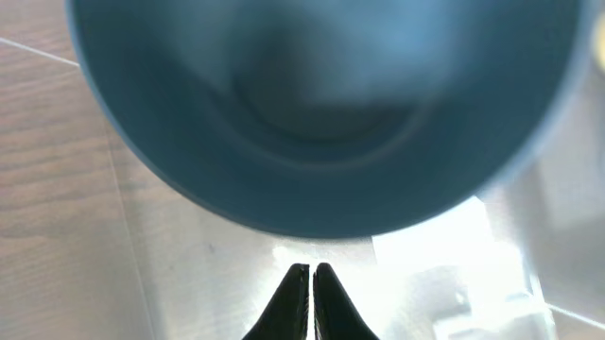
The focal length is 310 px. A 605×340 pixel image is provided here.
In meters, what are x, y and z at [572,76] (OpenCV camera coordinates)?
(0.087, -0.030, 0.098)

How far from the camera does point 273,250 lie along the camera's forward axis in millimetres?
192

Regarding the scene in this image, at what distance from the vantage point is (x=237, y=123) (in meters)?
0.156

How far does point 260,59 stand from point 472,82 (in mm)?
104

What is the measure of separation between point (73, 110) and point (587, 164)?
330 millimetres

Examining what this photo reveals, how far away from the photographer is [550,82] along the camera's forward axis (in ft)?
0.335

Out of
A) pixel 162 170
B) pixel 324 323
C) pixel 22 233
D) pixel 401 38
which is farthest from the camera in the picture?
pixel 22 233

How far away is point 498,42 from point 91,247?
0.243 meters

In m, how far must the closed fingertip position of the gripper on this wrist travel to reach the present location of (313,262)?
0.100

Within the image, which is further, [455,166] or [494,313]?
[494,313]

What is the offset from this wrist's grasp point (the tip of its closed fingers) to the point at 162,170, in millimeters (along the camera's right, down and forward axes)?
(-45, -34, 4)

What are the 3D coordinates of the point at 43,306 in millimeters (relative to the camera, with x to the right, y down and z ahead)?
(-160, 84, 187)

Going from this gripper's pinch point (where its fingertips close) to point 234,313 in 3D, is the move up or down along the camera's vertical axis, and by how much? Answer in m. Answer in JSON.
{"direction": "down", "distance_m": 0.055}

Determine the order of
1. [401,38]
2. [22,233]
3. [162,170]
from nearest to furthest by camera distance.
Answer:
1. [162,170]
2. [401,38]
3. [22,233]

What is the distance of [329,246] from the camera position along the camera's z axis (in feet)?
0.632

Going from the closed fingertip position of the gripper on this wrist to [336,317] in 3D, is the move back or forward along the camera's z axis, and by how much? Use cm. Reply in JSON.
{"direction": "back", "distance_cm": 3.4}

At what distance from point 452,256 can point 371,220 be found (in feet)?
0.388

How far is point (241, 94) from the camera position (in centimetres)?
16.2

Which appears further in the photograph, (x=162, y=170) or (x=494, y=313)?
(x=494, y=313)

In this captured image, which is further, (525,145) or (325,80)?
(325,80)

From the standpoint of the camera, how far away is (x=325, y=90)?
0.560 feet

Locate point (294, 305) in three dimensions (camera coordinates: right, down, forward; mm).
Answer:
(-2, 30, 67)

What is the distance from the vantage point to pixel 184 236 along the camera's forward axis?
190 mm

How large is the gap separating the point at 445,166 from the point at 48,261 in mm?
231

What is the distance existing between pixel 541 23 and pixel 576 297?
0.613 feet

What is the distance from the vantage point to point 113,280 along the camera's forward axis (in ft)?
0.618

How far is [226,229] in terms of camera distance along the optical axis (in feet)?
0.626
